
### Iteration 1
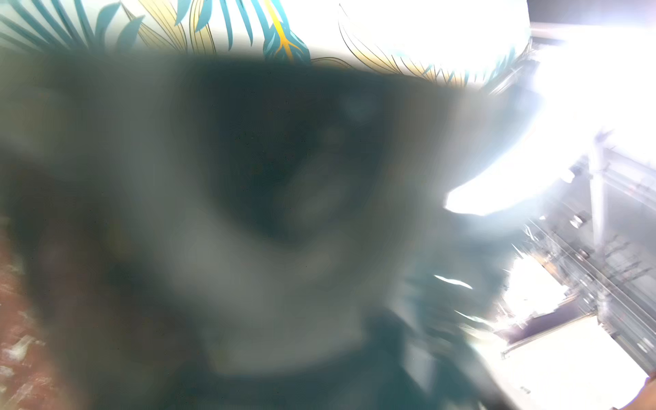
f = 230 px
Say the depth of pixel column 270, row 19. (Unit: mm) 529
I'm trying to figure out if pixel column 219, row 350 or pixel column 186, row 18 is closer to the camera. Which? pixel column 219, row 350

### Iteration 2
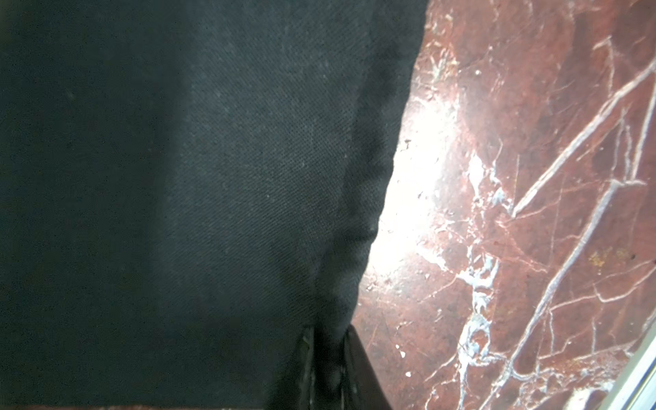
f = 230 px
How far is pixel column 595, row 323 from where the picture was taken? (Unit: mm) 147
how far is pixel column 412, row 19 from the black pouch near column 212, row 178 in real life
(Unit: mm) 98
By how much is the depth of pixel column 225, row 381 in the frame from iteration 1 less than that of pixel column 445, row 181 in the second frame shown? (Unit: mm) 30

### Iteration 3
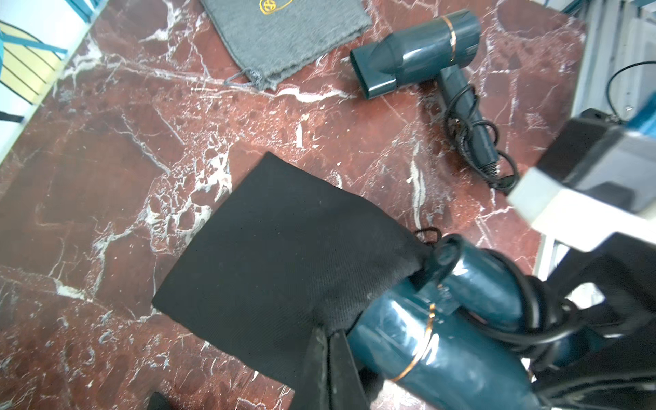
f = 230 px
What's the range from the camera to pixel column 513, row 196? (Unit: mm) 122
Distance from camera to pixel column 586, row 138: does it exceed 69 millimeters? yes
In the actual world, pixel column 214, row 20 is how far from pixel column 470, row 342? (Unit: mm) 453
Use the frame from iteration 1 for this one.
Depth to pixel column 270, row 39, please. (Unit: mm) 551

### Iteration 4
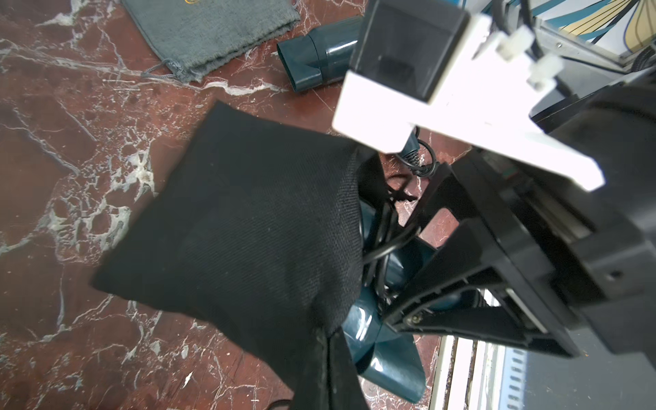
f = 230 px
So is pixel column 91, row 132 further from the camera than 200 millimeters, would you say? yes
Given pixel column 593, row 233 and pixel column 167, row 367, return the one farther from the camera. pixel column 167, row 367

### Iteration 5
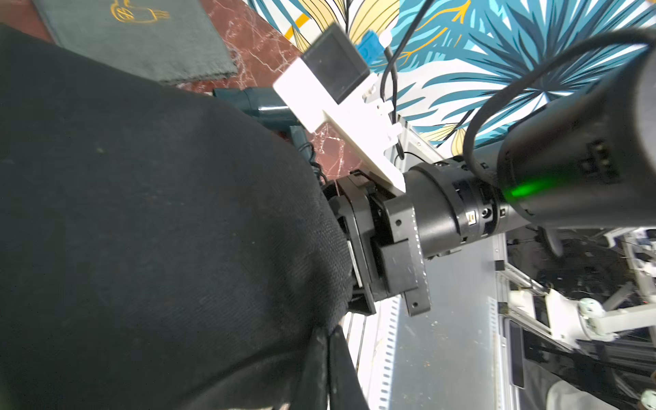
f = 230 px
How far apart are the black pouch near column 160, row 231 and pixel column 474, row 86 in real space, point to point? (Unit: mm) 657
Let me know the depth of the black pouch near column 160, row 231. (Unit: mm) 84
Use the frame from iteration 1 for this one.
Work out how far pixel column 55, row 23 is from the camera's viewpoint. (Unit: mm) 481
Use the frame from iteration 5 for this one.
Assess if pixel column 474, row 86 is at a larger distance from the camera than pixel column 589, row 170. yes
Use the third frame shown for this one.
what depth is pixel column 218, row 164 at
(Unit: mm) 309
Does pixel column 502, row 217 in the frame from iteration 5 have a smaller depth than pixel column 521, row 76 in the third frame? yes
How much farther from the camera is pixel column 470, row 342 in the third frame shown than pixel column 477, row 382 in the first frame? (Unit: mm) 66
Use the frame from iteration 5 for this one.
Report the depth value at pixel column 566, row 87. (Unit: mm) 486
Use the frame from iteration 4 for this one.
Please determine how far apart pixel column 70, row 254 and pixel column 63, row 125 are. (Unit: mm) 147
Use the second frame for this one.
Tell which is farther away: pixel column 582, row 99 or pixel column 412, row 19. pixel column 582, row 99
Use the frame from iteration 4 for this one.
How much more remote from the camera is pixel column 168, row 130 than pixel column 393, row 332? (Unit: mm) 167
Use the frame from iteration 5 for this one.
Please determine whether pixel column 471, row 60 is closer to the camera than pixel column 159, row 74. no
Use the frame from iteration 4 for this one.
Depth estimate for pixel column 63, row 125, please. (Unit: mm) 280
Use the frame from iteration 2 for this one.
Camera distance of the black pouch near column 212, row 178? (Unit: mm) 93
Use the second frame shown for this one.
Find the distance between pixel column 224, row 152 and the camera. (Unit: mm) 91
